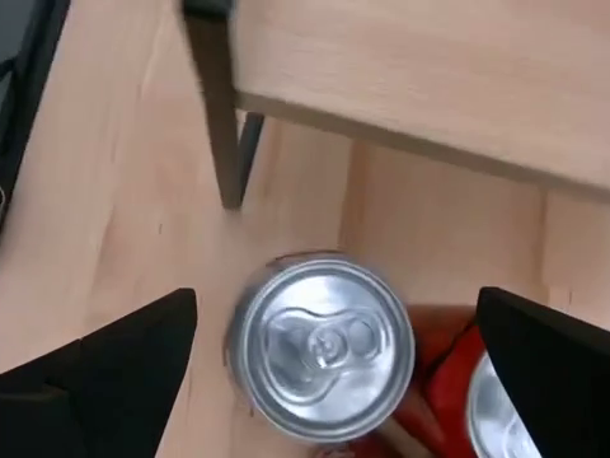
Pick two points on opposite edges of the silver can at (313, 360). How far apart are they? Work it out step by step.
True size ≈ 5.7 cm
Opposite edges: (277, 426), (365, 268)
Size in pixels = √((365 − 277)² + (426 − 268)²) = 181 px
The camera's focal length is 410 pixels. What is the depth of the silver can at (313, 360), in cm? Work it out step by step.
Depth = focal length × true size ÷ size in pixels = 410 × 5.7 ÷ 181 = 12.9 cm
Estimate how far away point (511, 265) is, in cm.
26.8
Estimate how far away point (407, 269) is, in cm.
26.0
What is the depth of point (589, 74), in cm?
13.0
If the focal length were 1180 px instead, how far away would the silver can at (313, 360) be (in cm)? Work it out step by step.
Depth = focal length × true size ÷ size in pixels = 1180 × 5.7 ÷ 181 = 37.2 cm
